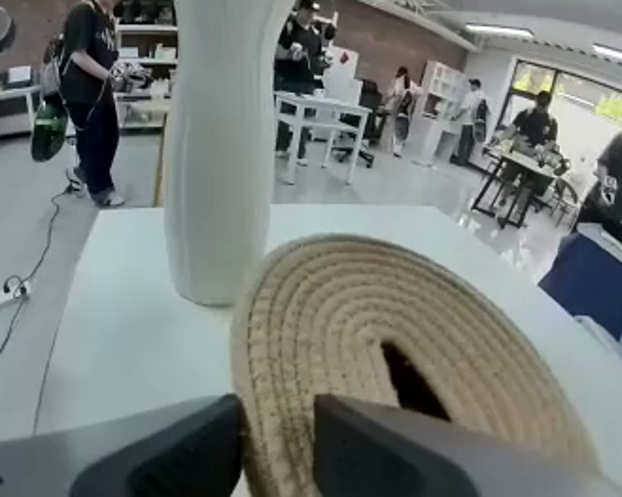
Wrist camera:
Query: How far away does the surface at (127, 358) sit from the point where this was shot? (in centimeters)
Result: About 17.3 cm
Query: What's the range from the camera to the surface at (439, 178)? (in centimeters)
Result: About 399.9 cm
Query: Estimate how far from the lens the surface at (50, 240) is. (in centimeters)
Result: About 136.7 cm
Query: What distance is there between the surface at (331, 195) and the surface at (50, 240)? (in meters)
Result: About 2.289 m
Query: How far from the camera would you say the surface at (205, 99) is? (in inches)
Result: About 6.0 in
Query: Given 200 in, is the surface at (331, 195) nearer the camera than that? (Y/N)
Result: Y
